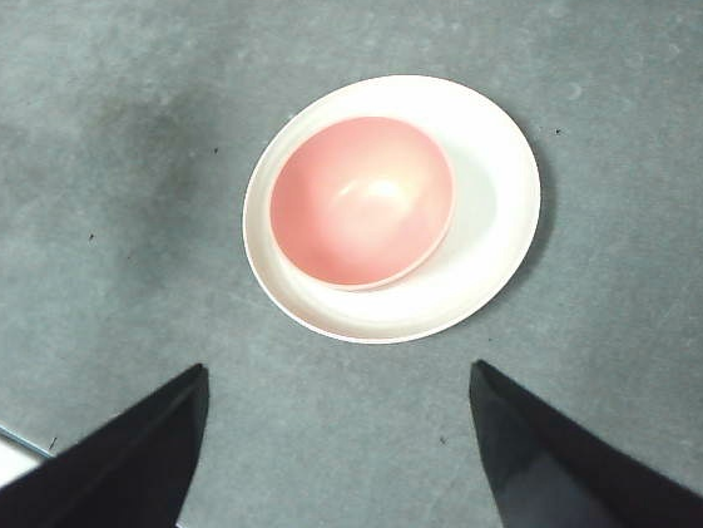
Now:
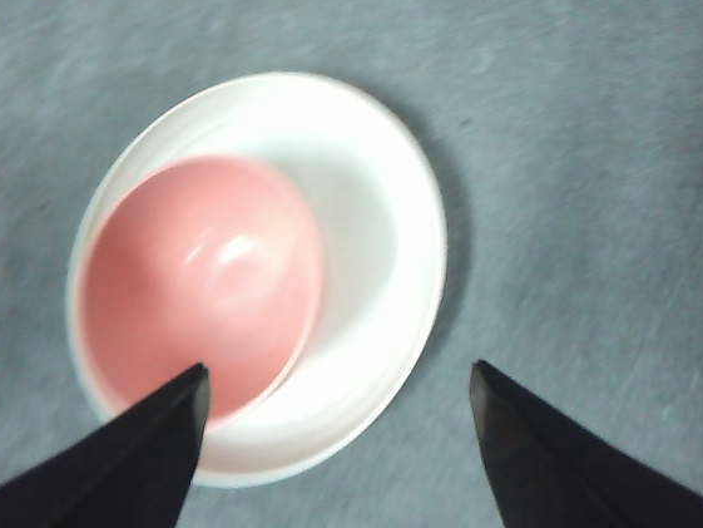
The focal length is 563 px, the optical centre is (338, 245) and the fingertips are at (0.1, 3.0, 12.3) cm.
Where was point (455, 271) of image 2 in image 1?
[541, 230]
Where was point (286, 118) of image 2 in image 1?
[422, 108]
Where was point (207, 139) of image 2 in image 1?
[365, 111]
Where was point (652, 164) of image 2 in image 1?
[694, 177]
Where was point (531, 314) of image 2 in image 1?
[596, 266]
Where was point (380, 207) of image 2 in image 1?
[488, 178]
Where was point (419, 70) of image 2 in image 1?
[525, 92]
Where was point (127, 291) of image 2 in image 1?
[297, 204]
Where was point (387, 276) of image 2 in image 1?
[489, 225]
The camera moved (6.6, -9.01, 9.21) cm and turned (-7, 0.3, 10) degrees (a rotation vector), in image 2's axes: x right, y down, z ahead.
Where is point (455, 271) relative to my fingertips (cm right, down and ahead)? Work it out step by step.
Same point in image 1: (541, 230)
Lens distortion: small
With the camera's turn undone = (541, 230) rotated by (7, -0.3, -10) degrees = (529, 126)
Disparity in y = 126 - 271 = -145 px
Pixels from centre = 126 - 245 = -119 px
Depth = (focal length * move down - pixels from centre * move ahead) / disparity = (563 * (-9.01) - (-119) * 9.21) / (-145) = (-5072.63 - (-1095.99)) / (-145) = -3976.64 / (-145) = 27.4 cm
Right of the camera = (x - centre x) * depth / focal length = (455 - 338) * 27.4 / 563 = 5.7 cm
Down from the camera = (y - centre y) * depth / focal length = (271 - 245) * 27.4 / 563 = 1.3 cm
From the fingertips = (right, down, depth) - fingertips = (5.7, 1.3, 27.4) - (0.1, 3.0, 12.3) = (5.6, -1.7, 15.1) cm
Would the fingertips close on that exact spot? no
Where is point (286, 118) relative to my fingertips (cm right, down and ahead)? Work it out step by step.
Same point in image 1: (422, 108)
Lens distortion: small
With the camera's turn undone = (422, 108) rotated by (7, -0.3, -10) degrees = (390, 20)
Disparity in x = 390 - 286 = 104 px
Pixels from centre = 390 - 338 = 52 px
Depth = (focal length * move right - pixels from centre * move ahead) / disparity = (563 * 6.6 - 52 * 9.21) / 104 = (3715.8 - 478.92) / 104 = 3236.88 / 104 = 31.1 cm
Right of the camera = (x - centre x) * depth / focal length = (286 - 338) * 31.1 / 563 = -2.9 cm
Down from the camera = (y - centre y) * depth / focal length = (118 - 245) * 31.1 / 563 = -7.0 cm
From the fingertips = (right, down, depth) - fingertips = (-2.9, -7.0, 31.1) - (0.1, 3.0, 12.3) = (-3.0, -10.0, 18.8) cm
Would the fingertips close on that exact spot? no
